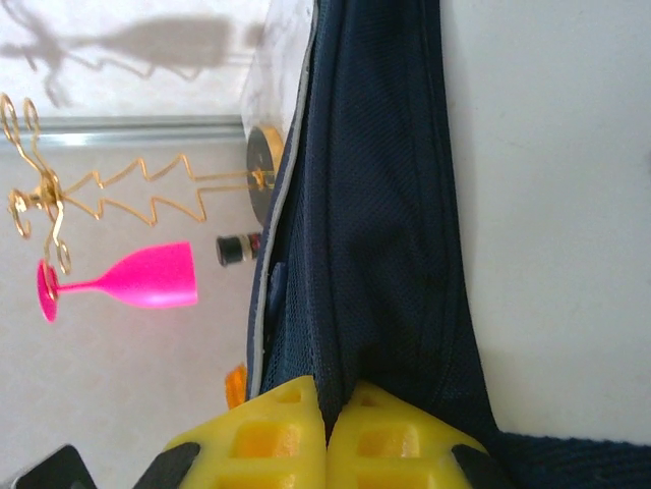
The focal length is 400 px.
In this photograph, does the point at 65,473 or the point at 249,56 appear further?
the point at 249,56

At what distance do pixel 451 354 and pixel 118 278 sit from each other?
482mm

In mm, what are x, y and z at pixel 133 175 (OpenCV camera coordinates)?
(-342, -129, 711)

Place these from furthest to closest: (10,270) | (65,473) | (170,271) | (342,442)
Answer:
(10,270) → (170,271) → (65,473) → (342,442)

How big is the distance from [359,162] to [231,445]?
6.4 centimetres

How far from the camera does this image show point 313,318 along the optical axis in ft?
0.260

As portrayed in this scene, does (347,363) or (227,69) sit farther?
(227,69)

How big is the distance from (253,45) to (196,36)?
0.278ft

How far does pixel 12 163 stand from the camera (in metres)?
0.647

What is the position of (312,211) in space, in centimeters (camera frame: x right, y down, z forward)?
(-0.3, -0.8, 8.7)

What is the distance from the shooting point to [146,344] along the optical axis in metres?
0.652

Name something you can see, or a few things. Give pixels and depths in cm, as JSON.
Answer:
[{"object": "backpack", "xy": [387, 204], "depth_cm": 9.5}]

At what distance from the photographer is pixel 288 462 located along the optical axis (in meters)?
0.059

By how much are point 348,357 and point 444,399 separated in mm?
26

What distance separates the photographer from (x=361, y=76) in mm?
100

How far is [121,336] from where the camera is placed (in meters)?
0.640

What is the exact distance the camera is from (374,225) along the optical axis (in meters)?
0.092

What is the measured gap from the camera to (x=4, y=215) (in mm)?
621
